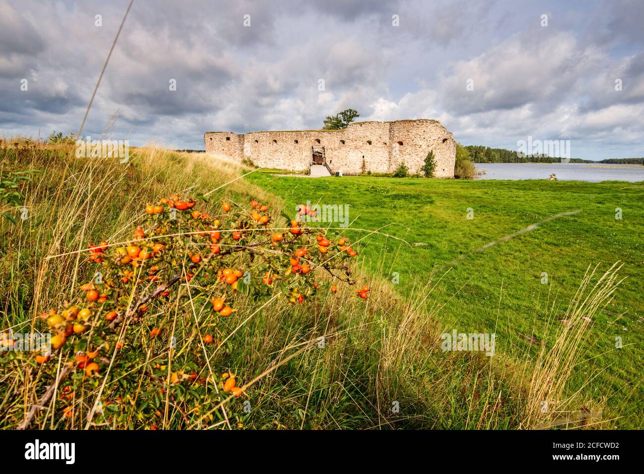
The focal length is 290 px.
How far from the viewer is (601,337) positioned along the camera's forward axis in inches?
167

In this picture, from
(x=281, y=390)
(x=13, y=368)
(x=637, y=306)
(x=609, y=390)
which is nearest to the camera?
(x=13, y=368)

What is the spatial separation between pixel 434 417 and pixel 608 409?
2203 mm

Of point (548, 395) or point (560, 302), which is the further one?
point (560, 302)

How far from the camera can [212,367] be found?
1.56 meters

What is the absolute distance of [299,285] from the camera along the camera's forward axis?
1.64m

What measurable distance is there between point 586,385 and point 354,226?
7219 mm

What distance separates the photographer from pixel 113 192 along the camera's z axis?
4.54 meters

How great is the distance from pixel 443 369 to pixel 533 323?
2715 millimetres

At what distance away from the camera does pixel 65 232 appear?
271 cm

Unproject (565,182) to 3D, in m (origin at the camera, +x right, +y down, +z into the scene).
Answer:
(17.72, -3.99, 21.12)

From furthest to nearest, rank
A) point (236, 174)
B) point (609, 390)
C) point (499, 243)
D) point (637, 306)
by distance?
point (236, 174), point (499, 243), point (637, 306), point (609, 390)

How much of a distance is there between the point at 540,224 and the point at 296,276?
11.3 metres

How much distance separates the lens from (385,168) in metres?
35.8

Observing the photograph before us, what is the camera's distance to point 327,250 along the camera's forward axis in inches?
67.5

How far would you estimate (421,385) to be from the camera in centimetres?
239

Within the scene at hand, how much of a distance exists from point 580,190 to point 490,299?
17464 mm

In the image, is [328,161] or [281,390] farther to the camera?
[328,161]

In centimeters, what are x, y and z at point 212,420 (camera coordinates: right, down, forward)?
(-51, 85, 135)

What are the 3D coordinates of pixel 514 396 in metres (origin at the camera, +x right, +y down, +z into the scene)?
(1.63, 1.35, 2.47)

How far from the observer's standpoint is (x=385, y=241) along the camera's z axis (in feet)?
26.0

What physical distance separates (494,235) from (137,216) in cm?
952

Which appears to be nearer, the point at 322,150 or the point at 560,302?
the point at 560,302
